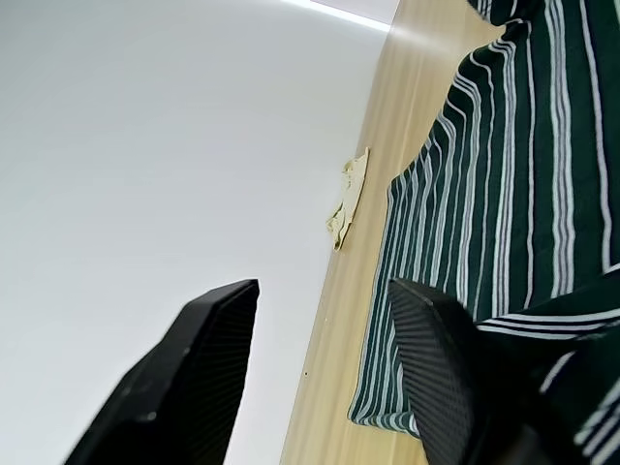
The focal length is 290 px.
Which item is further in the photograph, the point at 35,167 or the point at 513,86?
the point at 35,167

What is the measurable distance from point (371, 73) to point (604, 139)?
835 millimetres

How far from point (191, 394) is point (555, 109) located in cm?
20.8

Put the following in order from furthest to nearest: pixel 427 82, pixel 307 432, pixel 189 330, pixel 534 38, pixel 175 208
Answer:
pixel 175 208, pixel 307 432, pixel 427 82, pixel 534 38, pixel 189 330

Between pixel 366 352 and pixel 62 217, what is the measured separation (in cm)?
69.6

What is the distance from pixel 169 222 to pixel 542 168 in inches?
26.90

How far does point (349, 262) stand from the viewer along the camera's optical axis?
548 millimetres

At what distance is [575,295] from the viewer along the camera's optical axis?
0.09m

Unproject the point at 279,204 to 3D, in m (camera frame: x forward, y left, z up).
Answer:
(0.721, 0.091, 0.117)

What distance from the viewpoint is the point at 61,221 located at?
0.63m

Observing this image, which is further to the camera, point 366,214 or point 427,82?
point 366,214

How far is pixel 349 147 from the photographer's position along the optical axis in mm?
774

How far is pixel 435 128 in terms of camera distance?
29.9cm

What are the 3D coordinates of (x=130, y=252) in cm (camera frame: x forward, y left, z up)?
(63.8, 40.4, 0.0)

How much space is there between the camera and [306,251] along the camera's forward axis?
0.71m

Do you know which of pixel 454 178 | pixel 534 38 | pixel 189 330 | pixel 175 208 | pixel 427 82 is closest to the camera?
pixel 189 330

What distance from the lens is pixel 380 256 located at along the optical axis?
39.4 centimetres

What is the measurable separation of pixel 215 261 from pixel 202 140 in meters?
0.30

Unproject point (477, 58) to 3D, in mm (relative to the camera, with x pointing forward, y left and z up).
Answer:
(228, -125, 151)

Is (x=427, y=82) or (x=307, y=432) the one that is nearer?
(x=427, y=82)

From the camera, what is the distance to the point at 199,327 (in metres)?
0.07

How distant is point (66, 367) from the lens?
1.895ft

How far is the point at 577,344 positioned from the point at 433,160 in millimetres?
257
